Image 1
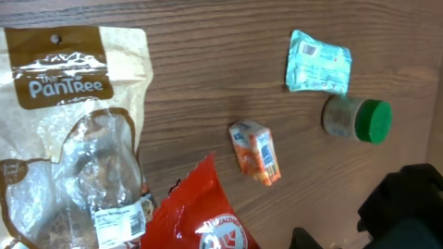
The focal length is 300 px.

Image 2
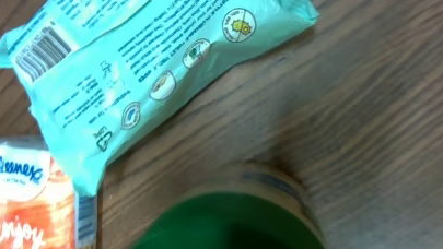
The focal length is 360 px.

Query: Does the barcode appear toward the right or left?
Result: left
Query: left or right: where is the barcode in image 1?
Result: left
